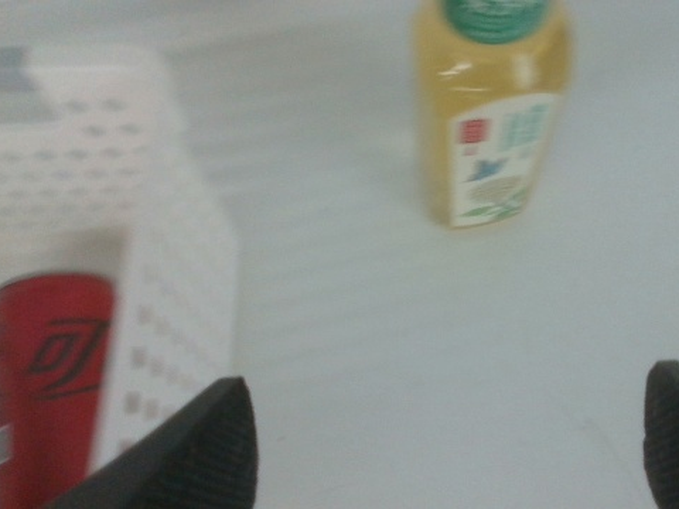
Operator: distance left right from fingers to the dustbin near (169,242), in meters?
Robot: 0.109 left
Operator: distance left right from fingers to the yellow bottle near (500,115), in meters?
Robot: 0.020 right
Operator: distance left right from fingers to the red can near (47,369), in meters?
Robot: 0.169 left
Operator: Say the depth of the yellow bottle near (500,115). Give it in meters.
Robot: 0.244
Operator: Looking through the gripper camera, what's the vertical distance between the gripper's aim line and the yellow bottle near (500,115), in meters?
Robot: 0.034 up
